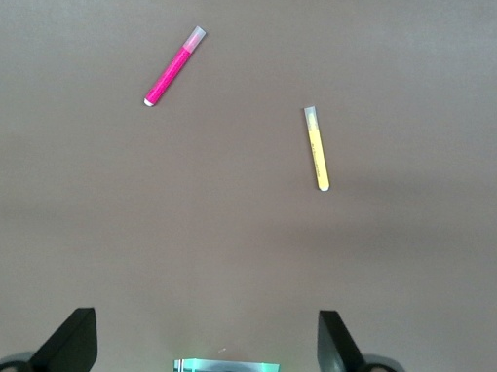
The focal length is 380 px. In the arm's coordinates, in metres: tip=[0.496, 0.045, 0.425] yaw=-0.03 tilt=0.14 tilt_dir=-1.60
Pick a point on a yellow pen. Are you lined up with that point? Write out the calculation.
Yellow pen: pixel (316, 150)
Where the gripper would land: (226, 150)
Gap right in the image ≈ 0.138 m
Gap up in the image ≈ -0.001 m
Image right, in the arm's axes = (cos(yaw), sin(yaw)) = (cos(-0.03), sin(-0.03)) = (1.000, -0.030)
Image up, in the arm's axes = (-sin(yaw), cos(yaw)) = (0.030, 1.000)
Move = gap right · image right + gap up · image up = 0.138 · (1.000, -0.030) + (-0.001) · (0.030, 1.000) = (0.138, -0.005) m
New position = tip + move = (0.496, 0.045) + (0.138, -0.005) = (0.634, 0.040) m
Length of the move = √(0.138² + (-0.005)²) = 0.138 m
Lined up (within 0.02 m)? 0.138 ≥ 0.02, so no
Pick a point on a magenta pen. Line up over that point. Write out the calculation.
Magenta pen: pixel (175, 66)
Where the gripper would land: (226, 150)
Gap right in the image ≈ -0.069 m
Gap up in the image ≈ 0.124 m
Image right, in the arm's axes = (cos(yaw), sin(yaw)) = (cos(-0.03), sin(-0.03)) = (1.000, -0.030)
Image up, in the arm's axes = (-sin(yaw), cos(yaw)) = (0.030, 1.000)
Move = gap right · image right + gap up · image up = -0.069 · (1.000, -0.030) + 0.124 · (0.030, 1.000) = (-0.065, 0.126) m
New position = tip + move = (0.496, 0.045) + (-0.065, 0.126) = (0.431, 0.171) m
Length of the move = √((-0.065)² + 0.126²) = 0.142 m
Lined up before the move (within 0.02 m)? 0.142 ≥ 0.02, so no
